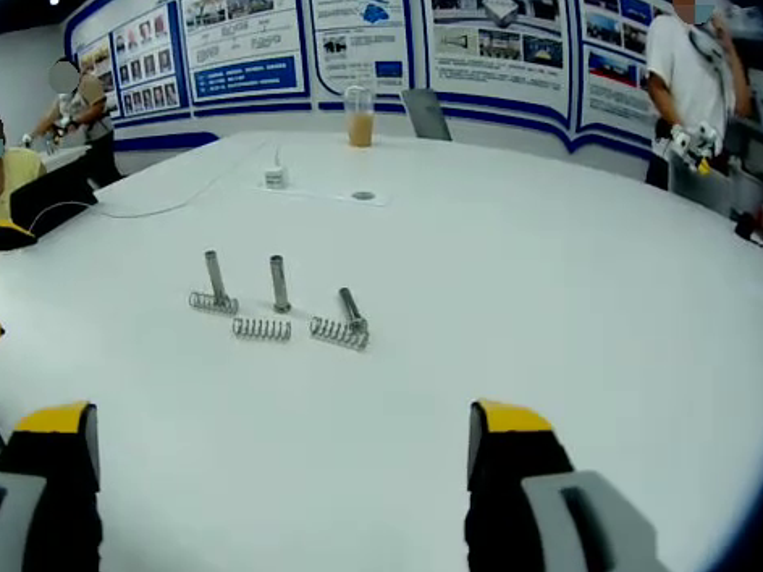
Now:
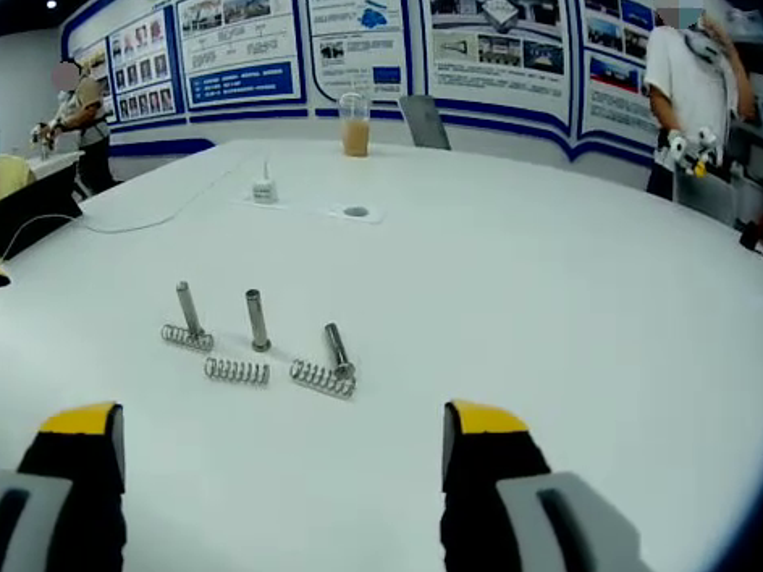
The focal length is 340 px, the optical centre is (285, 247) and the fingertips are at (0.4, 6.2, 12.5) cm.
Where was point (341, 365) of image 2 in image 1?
[355, 321]
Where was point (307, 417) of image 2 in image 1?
[326, 370]
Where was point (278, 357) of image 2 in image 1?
[298, 317]
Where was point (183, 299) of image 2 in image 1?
[210, 267]
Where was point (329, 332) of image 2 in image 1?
[342, 295]
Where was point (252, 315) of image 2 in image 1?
[275, 280]
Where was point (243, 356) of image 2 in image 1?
[266, 316]
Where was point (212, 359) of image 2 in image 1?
[239, 319]
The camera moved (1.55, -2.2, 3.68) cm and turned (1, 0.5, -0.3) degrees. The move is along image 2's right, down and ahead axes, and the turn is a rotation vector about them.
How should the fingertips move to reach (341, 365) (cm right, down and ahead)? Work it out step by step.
Same point in image 1: (355, 321)
Lens distortion: too large to triangulate
Estimated depth ≈ 24.8 cm
Right of the camera ≈ 4.3 cm
Down from the camera ≈ 9.1 cm
From the fingertips = (right, down, depth) - fingertips = (4.3, 9.1, 24.8) - (0.4, 6.2, 12.5) = (3.9, 2.9, 12.3) cm
Between the fingers? no
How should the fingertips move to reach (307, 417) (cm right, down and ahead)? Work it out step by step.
Same point in image 1: (326, 370)
Lens distortion: too large to triangulate
Estimated depth ≈ 22.2 cm
Right of the camera ≈ 1.6 cm
Down from the camera ≈ 12.2 cm
From the fingertips = (right, down, depth) - fingertips = (1.6, 12.2, 22.2) - (0.4, 6.2, 12.5) = (1.2, 6.0, 9.7) cm
Between the fingers? no
